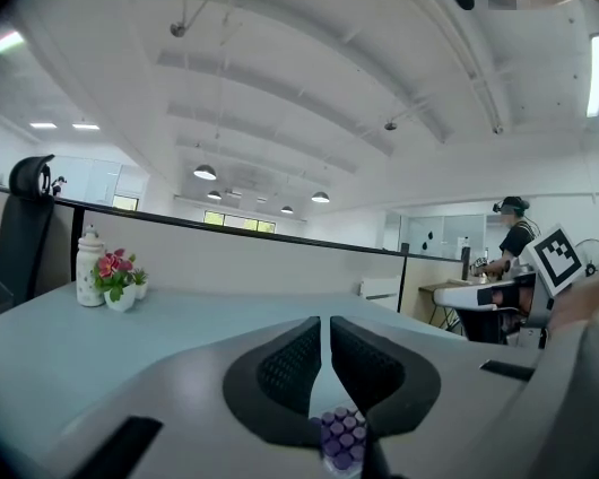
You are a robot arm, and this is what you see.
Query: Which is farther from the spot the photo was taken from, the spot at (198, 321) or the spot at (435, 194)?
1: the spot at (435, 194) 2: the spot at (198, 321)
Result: 1
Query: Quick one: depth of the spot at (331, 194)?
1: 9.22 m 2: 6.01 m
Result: 2
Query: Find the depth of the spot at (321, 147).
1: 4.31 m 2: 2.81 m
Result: 1
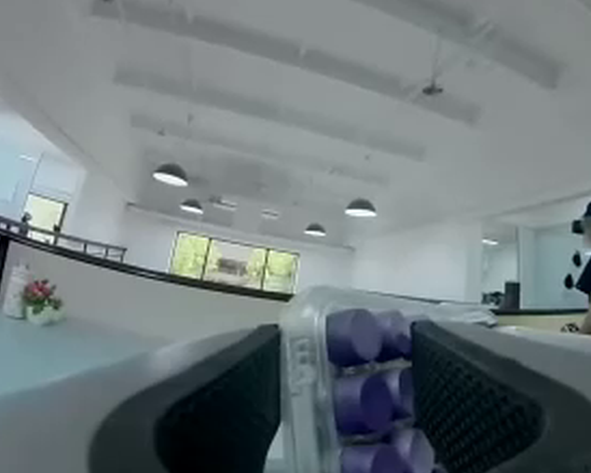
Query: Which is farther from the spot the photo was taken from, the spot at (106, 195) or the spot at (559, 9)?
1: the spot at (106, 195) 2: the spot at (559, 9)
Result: 1
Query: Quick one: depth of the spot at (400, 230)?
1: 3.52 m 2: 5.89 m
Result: 2
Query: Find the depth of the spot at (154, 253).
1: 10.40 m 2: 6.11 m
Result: 2
